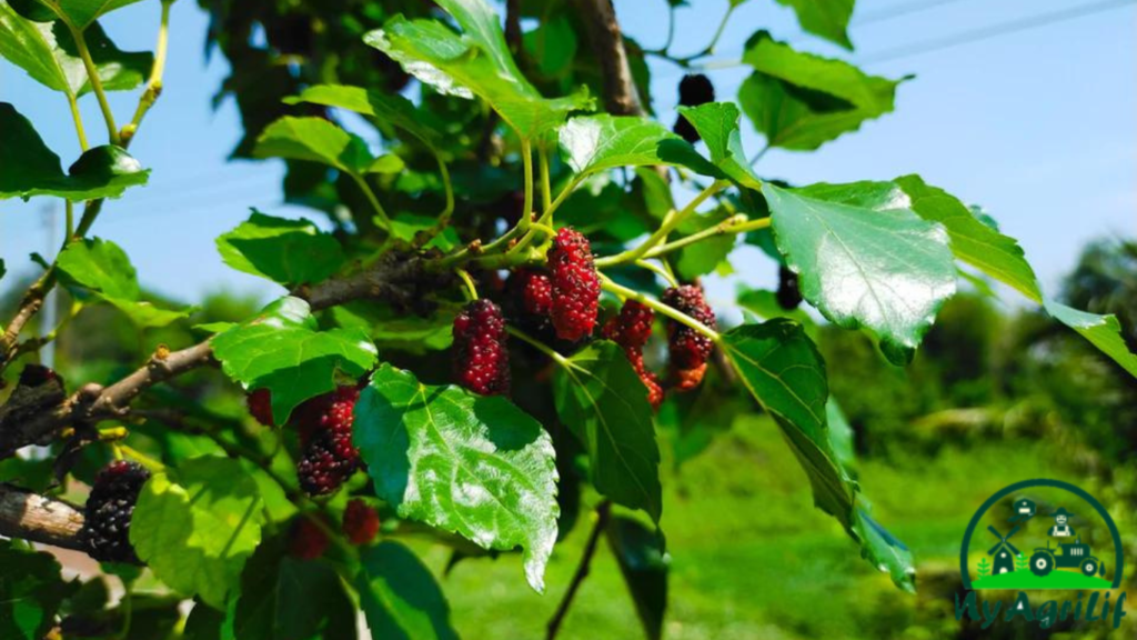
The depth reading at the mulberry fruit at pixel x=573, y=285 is 32 centimeters.
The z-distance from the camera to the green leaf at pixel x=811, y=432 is 33 centimeters.
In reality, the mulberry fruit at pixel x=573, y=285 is 1 centimeter wide.
